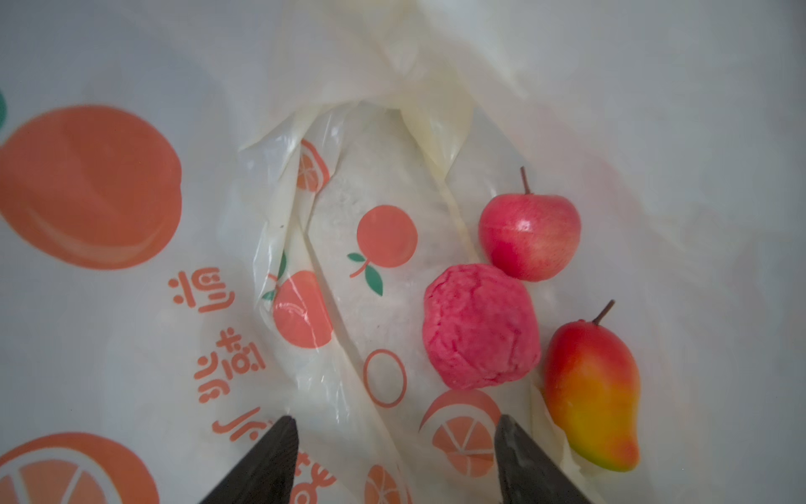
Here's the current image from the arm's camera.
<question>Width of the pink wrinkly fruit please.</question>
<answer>Just about 0.062 meters.</answer>
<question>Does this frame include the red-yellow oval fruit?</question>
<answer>Yep</answer>
